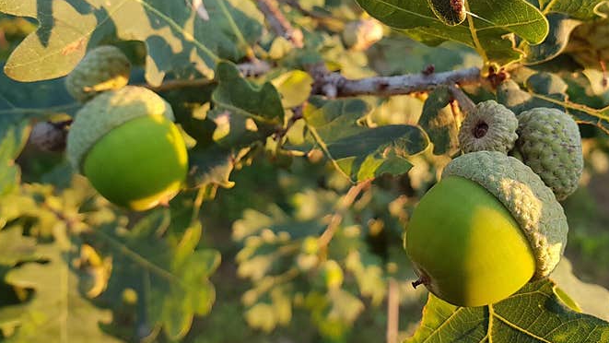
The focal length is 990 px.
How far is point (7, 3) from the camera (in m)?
0.153
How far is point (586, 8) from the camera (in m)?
0.160
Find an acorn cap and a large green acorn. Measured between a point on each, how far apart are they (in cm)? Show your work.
Acorn cap: at (519, 201), depth ≈ 13.5 cm
Large green acorn: at (486, 230), depth ≈ 13.2 cm
Difference in the image plane ≈ 0.6 cm
Depth difference = 13.5 - 13.2 = 0.3 cm
Total distance = sqrt(difference in the image plane^2 + depth difference^2) = sqrt(0.6^2 + 0.3^2) = 0.7 cm
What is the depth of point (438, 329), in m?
0.157
